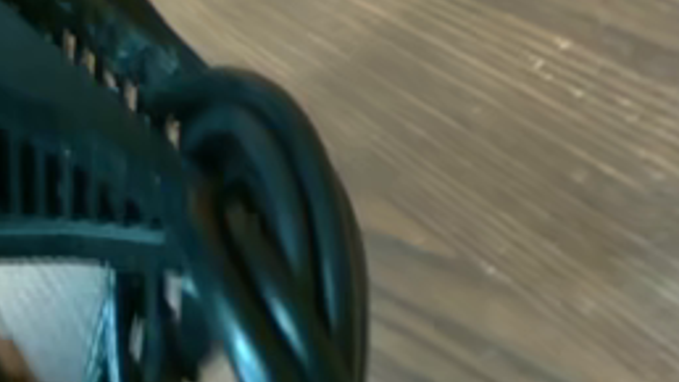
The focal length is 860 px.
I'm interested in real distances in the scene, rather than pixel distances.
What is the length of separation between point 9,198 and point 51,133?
2.4 centimetres

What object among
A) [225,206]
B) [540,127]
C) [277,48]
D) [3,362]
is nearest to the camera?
[225,206]

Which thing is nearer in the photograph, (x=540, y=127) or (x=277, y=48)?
(x=540, y=127)

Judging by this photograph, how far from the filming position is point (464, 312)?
0.285 m

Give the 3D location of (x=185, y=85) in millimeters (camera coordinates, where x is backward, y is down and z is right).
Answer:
(-135, -17, -25)

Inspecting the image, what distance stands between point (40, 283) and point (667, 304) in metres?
0.337

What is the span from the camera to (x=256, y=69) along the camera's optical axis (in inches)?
15.61

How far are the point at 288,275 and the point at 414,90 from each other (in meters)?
0.233

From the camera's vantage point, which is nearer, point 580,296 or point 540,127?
point 580,296

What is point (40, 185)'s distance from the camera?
139mm

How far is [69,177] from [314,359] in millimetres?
64

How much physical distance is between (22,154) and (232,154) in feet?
0.124

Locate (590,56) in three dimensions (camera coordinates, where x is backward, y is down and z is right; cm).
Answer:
(-28.3, -4.4, 8.2)

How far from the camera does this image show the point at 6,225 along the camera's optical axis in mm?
145

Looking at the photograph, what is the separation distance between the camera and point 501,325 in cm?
27.5

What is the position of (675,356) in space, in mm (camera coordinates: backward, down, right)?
(-238, 45, 91)

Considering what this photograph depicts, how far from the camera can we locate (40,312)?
453mm

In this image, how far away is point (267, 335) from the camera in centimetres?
9.6

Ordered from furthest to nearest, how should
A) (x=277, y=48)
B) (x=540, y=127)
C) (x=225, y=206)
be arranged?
(x=277, y=48), (x=540, y=127), (x=225, y=206)

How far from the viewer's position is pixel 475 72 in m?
0.312

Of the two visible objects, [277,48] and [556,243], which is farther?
[277,48]

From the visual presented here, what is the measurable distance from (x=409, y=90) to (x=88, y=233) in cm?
20.7

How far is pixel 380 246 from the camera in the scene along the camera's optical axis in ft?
1.039
